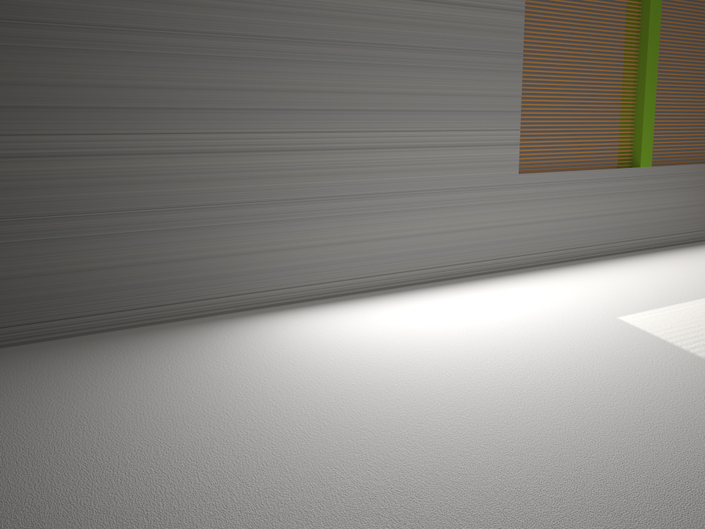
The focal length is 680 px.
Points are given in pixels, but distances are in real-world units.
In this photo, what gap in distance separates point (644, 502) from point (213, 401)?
150cm

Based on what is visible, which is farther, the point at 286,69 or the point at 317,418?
the point at 286,69

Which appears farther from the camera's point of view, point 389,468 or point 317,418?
point 317,418

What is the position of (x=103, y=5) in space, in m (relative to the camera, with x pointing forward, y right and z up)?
(3.08, -1.15, 1.20)

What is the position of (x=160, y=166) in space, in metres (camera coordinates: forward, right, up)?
(3.37, -0.95, 0.48)

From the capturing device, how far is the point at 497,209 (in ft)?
14.9

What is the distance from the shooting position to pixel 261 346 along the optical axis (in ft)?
10.6

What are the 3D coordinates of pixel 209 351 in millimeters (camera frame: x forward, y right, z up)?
(3151, -647, -389)

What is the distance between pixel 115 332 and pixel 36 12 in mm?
1525

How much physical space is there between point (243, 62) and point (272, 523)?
2.36 m

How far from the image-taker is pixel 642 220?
17.4 feet

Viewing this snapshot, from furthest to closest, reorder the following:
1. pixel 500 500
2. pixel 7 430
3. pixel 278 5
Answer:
pixel 278 5
pixel 7 430
pixel 500 500

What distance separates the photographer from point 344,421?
2.47 metres

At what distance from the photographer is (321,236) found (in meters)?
3.90

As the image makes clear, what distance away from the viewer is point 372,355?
3106 millimetres

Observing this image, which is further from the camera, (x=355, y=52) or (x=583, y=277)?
(x=583, y=277)

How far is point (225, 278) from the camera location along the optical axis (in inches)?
144

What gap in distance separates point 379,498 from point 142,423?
0.93 m

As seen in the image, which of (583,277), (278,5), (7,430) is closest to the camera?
(7,430)

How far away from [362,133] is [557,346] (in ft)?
5.25

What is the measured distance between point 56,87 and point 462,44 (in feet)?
7.74

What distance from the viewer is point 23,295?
3.18 meters

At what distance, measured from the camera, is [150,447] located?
2288 mm
